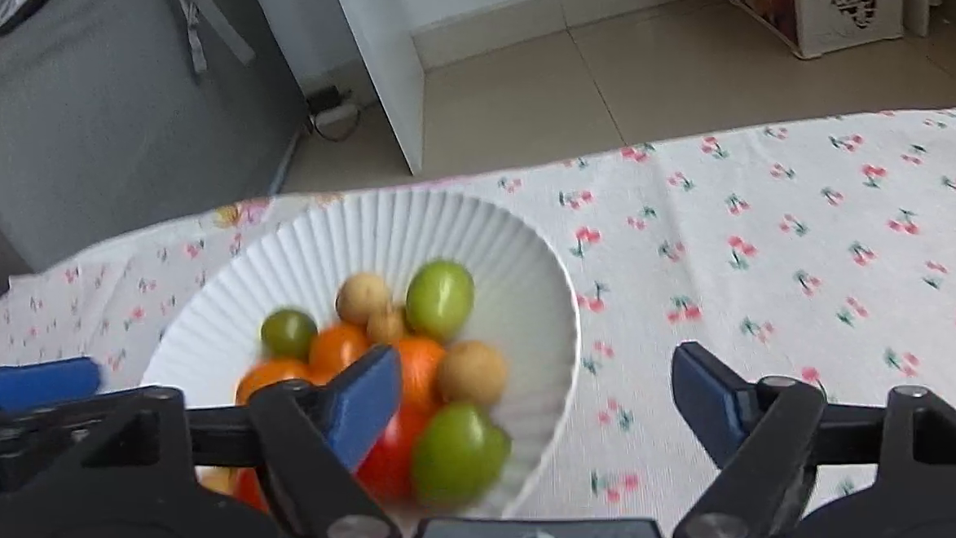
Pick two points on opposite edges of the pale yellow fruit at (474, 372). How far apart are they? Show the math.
True size ≈ 2.4 cm
Edges: (438, 368), (507, 377)
Size in pixels = √((507 − 438)² + (377 − 368)²) = 70 px
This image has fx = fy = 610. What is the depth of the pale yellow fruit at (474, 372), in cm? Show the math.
Distance from the camera = focal length × true size / size in pixels = 610 × 2.4 / 70 = 20.9 cm
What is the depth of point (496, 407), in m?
0.21
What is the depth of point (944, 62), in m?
0.86
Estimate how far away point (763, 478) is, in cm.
6.6
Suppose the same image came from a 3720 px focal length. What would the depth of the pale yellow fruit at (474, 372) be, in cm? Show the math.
Distance from the camera = focal length × true size / size in pixels = 3720 × 2.4 / 70 = 127.5 cm
